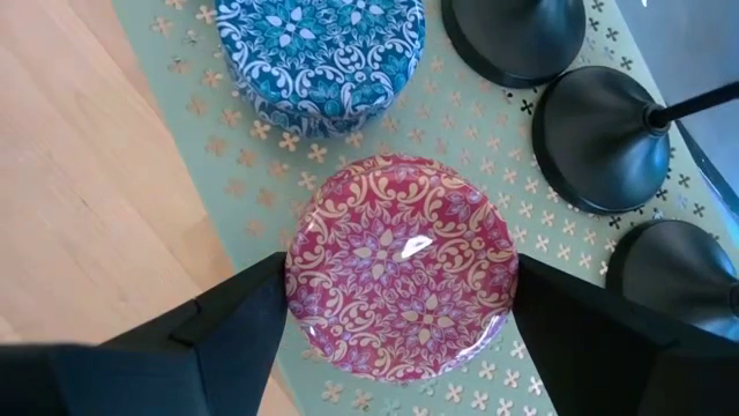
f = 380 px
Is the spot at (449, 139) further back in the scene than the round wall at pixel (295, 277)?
Yep

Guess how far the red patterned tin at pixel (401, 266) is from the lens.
About 9.2 cm

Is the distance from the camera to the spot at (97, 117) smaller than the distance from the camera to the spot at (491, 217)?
Nope

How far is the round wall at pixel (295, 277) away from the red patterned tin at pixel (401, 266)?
About 2.6 cm

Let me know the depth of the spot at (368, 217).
About 9.0 cm

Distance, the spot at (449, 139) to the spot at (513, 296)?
About 7.7 cm

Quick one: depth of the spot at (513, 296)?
About 9.6 cm

